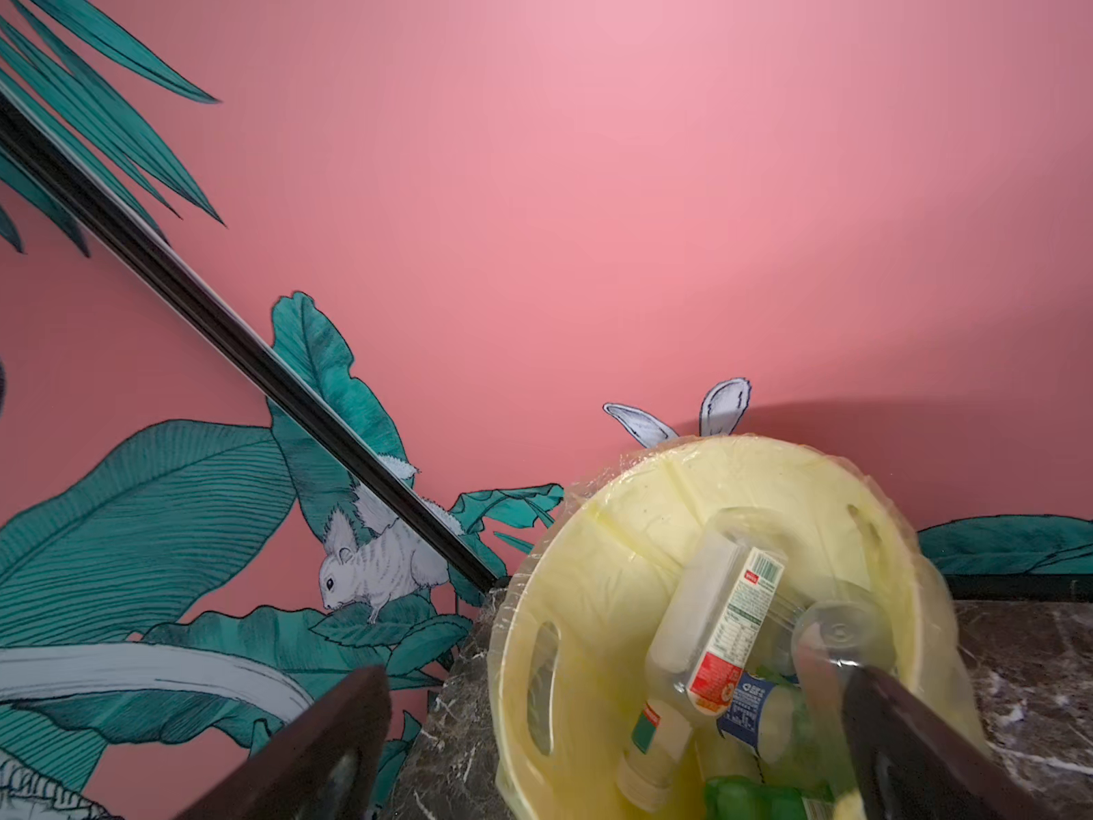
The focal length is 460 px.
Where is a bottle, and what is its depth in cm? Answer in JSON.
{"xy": [725, 590], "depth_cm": 36.4}
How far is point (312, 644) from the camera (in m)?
0.655
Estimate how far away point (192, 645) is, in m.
0.554
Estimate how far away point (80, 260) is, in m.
0.536
